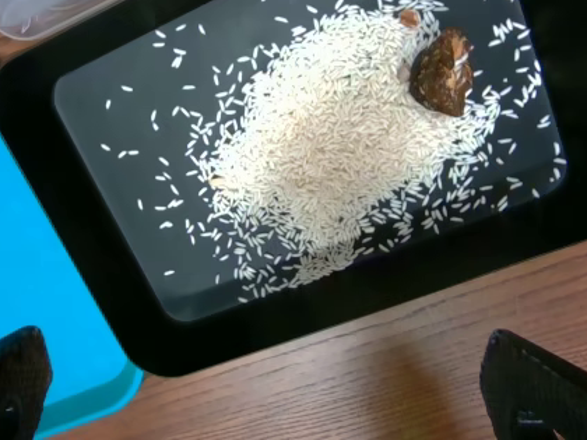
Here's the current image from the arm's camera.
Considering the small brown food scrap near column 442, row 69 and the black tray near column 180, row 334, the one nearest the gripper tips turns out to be the small brown food scrap.
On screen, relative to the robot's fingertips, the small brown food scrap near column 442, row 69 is higher.
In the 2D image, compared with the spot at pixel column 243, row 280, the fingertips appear lower.
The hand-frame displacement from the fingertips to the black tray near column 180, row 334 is 5.2 cm left, 12.8 cm down and 14.4 cm forward.
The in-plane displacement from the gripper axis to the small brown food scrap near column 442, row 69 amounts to 7.9 cm right and 3.5 cm up.
